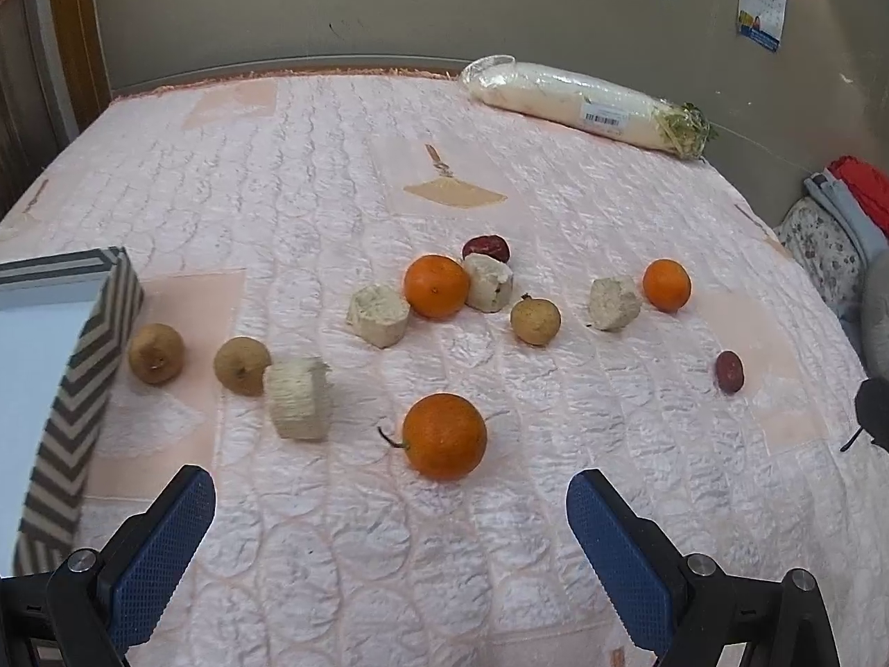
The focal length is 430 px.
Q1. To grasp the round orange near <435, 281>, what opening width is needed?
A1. 32 mm

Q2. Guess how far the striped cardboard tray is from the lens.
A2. 191 mm

